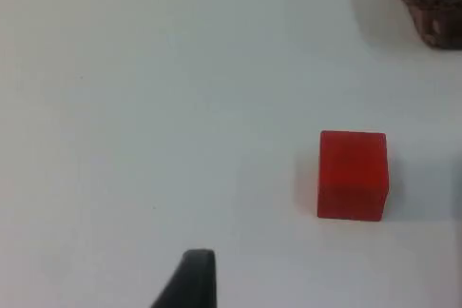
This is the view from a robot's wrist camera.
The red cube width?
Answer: 48 mm
